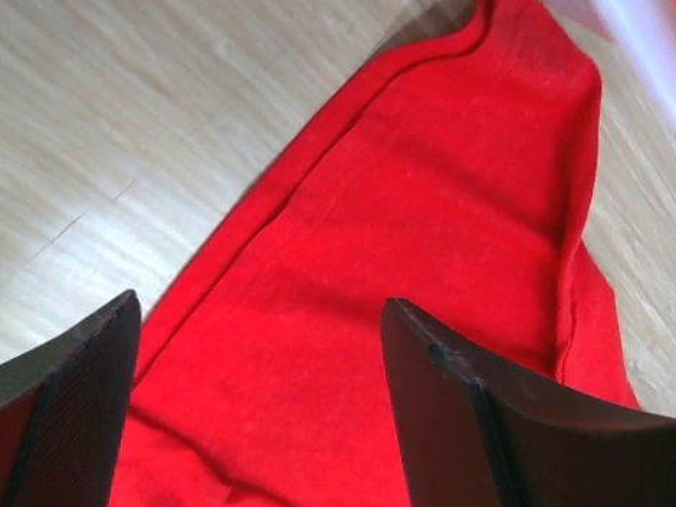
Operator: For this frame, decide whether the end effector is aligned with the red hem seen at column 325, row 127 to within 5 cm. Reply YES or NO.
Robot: YES
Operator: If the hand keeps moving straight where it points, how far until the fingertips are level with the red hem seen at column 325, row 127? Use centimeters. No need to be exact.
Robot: approx. 10 cm
